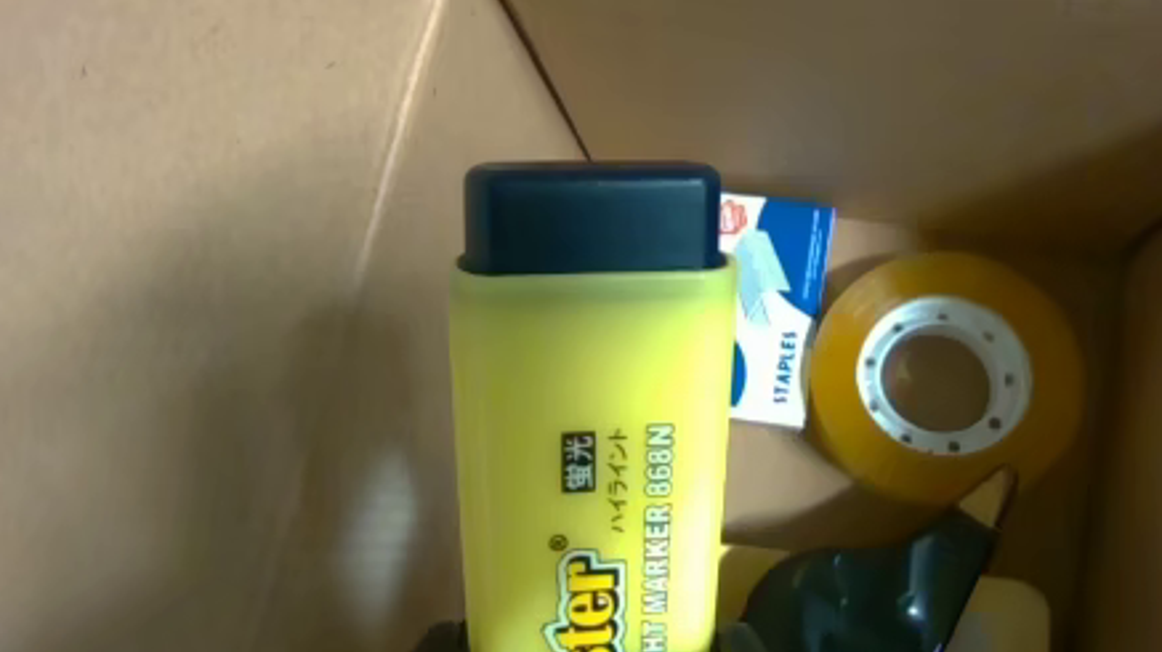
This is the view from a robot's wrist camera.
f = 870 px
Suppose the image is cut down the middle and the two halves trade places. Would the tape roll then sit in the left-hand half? Yes.
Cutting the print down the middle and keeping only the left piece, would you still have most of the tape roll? No.
